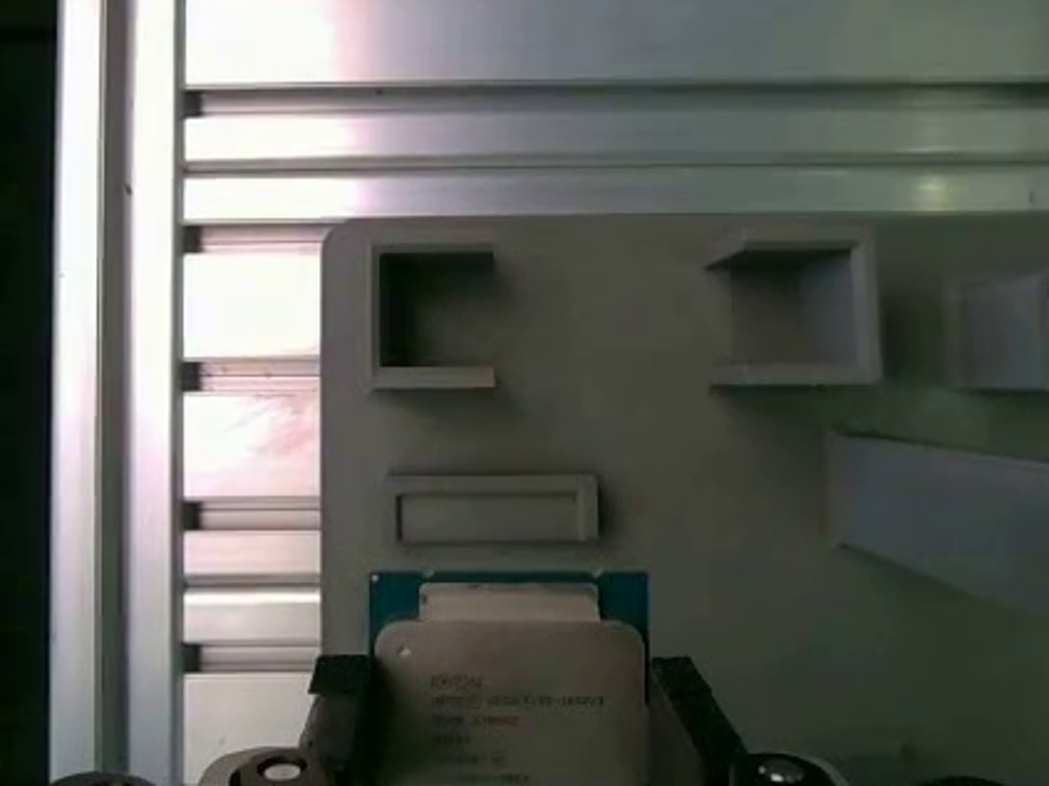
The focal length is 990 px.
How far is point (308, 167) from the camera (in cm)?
29.0
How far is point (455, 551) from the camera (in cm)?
26.4
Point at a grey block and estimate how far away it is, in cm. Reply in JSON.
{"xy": [445, 509], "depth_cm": 26.3}
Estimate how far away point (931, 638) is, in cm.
27.2
